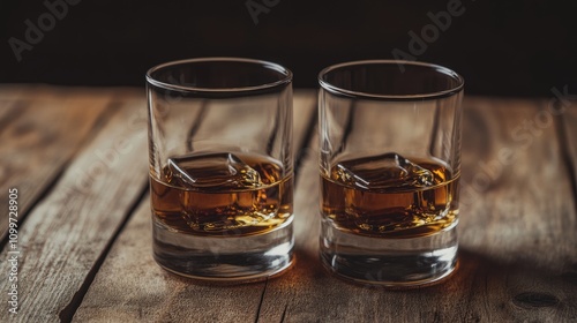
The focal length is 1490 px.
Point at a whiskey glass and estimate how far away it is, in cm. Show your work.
Pixel: (390, 171)
Edges: (388, 60), (390, 286)
Apparent size = √((390 - 388)² + (286 - 60)²) = 226 px
Actual size ≈ 11.9 cm
Distance = focal length · actual size / apparent size = 1490 · 11.9 / 226 = 78.5 cm
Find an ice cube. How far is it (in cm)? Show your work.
Pixel: (382, 172)
Edges: (332, 171), (433, 174)
Apparent size = √((433 - 332)² + (174 - 171)²) = 101 px
Actual size ≈ 5.3 cm
Distance = focal length · actual size / apparent size = 1490 · 5.3 / 101 = 78.2 cm
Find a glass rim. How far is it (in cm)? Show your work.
Pixel: (220, 90)
Edges: (145, 76), (292, 75)
Apparent size = √((292 - 145)² + (76 - 75)²) = 147 px
Actual size ≈ 7.8 cm
Distance = focal length · actual size / apparent size = 1490 · 7.8 / 147 = 79.1 cm
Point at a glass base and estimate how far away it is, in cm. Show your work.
Pixel: (224, 254)
Edges: (154, 253), (292, 255)
Apparent size = √((292 - 154)² + (255 - 253)²) = 138 px
Actual size ≈ 7.3 cm
Distance = focal length · actual size / apparent size = 1490 · 7.3 / 138 = 78.8 cm
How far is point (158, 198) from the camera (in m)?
0.786
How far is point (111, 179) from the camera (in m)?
0.932
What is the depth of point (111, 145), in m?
0.984
